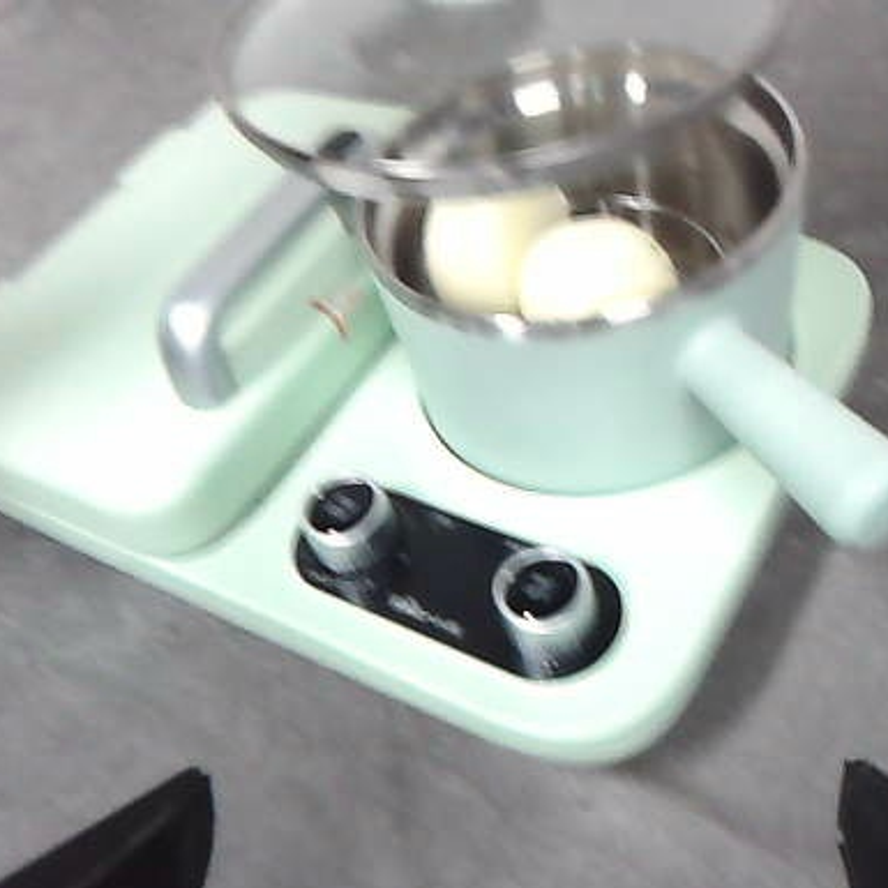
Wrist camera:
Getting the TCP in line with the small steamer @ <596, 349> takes 2.3 centimetres right and 1.2 centimetres up.
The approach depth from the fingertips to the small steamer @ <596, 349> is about 22.7 centimetres.
